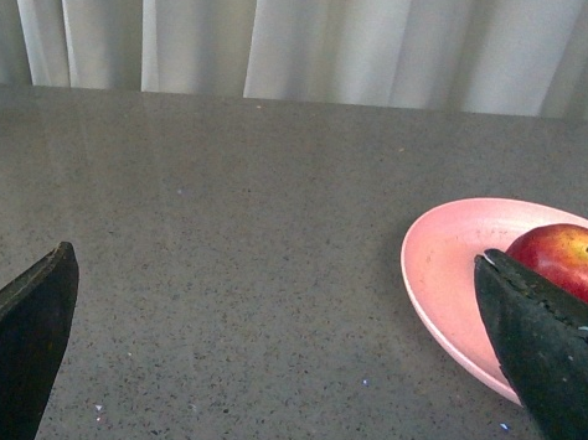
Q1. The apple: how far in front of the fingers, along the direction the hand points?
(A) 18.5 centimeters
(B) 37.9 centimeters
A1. A

